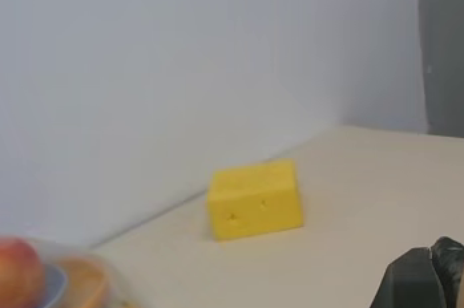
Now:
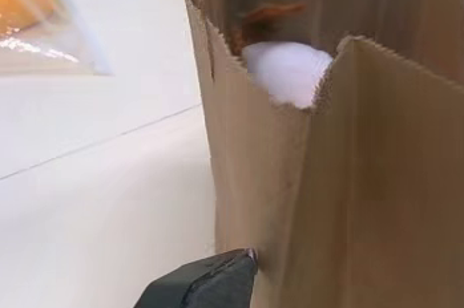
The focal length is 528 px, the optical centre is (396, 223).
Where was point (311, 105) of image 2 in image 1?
moved
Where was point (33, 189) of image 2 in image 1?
out of view
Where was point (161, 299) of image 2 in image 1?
on the gripper
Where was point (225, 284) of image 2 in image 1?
on the gripper
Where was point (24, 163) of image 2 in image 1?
out of view
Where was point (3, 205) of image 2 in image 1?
out of view
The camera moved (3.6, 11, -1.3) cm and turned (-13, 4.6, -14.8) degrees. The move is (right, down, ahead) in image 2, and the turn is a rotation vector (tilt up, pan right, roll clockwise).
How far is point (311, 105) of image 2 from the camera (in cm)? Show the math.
Same point in image 1: it moved, so can't triangulate
Depth by eye ≈ 8.6 cm
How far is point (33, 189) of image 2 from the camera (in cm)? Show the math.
Same point in image 1: out of view, so can't triangulate
Depth by eye ≈ 26.6 cm
